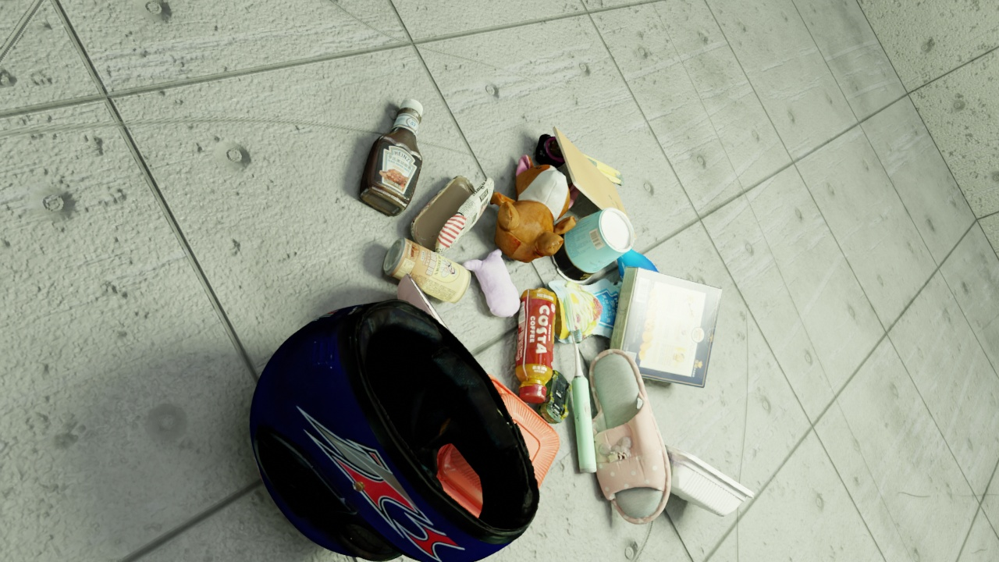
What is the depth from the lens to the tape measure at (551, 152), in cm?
127.9
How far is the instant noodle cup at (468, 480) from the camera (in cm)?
99.3
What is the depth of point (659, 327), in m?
1.210
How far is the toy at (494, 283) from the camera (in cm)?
110.8
